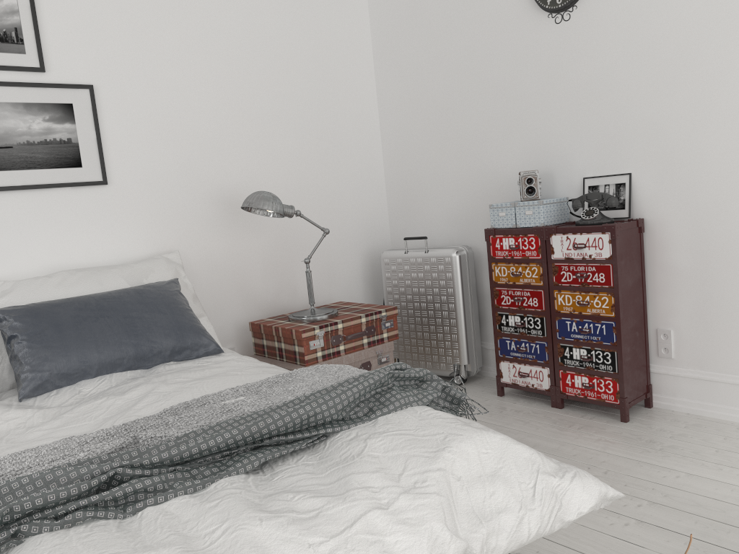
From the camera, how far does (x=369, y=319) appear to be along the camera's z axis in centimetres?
341

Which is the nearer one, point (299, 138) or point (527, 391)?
point (527, 391)

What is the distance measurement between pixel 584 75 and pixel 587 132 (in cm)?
28

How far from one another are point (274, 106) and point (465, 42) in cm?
118

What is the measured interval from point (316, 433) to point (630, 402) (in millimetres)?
1899

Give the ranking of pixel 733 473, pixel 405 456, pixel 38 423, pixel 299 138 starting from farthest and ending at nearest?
1. pixel 299 138
2. pixel 733 473
3. pixel 38 423
4. pixel 405 456

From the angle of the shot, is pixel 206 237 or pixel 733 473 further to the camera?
pixel 206 237

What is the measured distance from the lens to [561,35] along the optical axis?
10.7 ft

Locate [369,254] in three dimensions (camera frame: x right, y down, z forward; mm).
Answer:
(-2, -154, 4337)

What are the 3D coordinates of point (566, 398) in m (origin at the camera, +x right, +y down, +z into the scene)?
(0.99, 0.61, 3.22)

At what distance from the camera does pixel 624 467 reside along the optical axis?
2541 millimetres

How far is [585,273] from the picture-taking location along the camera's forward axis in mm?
3035

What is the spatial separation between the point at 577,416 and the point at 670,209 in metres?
1.08

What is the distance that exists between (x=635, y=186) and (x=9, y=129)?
2.93 m

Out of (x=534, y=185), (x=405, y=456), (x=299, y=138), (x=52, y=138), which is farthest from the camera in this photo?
(x=299, y=138)

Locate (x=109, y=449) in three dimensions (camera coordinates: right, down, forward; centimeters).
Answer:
(-68, 45, 166)

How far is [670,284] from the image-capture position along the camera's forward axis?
3023 millimetres

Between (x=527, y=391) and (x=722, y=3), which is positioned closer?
(x=722, y=3)

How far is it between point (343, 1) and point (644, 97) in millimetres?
2081

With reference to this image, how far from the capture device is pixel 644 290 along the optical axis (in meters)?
3.08

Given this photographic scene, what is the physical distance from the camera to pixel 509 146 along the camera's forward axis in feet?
11.8

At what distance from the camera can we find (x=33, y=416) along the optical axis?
7.15 ft

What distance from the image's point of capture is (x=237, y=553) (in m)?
1.23
